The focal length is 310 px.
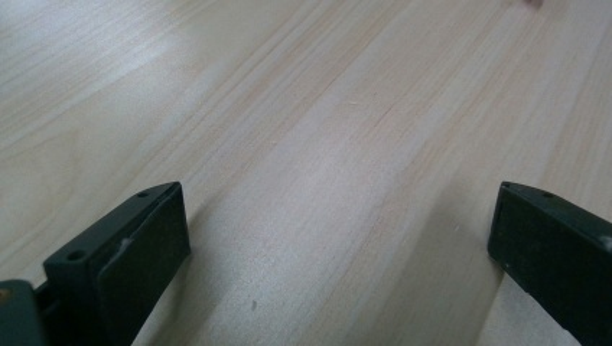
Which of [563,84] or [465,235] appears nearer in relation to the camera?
[465,235]

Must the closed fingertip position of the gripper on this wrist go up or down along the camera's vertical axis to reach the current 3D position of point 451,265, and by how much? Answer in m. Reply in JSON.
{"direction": "down", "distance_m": 0.022}

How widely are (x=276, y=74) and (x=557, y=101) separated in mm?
113

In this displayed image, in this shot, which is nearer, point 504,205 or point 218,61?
point 504,205

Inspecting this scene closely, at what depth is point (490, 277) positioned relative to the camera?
9.4 centimetres

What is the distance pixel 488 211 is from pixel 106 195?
0.130 meters

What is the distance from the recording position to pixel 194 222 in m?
0.103

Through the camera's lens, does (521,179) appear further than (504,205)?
Yes

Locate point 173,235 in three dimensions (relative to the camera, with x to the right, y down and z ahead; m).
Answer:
(-0.033, 0.016, 0.079)

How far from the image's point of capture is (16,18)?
0.146 meters

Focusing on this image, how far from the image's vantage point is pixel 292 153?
4.48 inches

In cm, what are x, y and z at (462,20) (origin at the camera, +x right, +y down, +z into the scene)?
(7.4, -7.1, 14.5)

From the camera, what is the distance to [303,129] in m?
0.118

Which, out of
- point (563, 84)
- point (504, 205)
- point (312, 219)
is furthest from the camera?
point (563, 84)

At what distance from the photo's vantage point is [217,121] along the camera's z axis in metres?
0.120

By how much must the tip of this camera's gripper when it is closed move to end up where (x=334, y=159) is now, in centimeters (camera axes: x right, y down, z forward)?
(0.0, -1.1, 0.0)

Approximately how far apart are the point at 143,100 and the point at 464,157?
0.125m

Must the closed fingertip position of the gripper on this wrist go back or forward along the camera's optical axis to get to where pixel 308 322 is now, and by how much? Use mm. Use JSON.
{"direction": "back", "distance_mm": 23}

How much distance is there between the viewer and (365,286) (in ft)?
0.307

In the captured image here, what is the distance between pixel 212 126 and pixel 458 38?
0.114 meters

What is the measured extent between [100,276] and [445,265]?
9.0 cm

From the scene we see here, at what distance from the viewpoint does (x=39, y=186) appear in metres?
0.108

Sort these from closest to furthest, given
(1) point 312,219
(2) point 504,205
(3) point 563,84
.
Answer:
(2) point 504,205 → (1) point 312,219 → (3) point 563,84

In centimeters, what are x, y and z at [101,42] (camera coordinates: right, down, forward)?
(-9.1, -5.8, 13.9)

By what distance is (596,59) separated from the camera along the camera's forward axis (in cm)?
13.3

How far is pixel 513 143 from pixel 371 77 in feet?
0.194

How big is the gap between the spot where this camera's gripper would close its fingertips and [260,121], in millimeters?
39
